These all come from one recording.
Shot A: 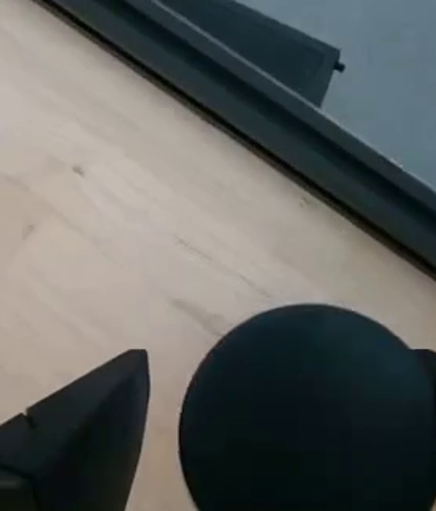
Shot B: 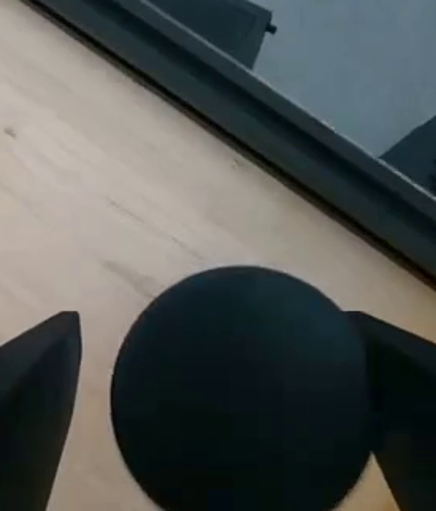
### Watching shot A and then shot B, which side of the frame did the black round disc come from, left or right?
right

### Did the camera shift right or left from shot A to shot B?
right

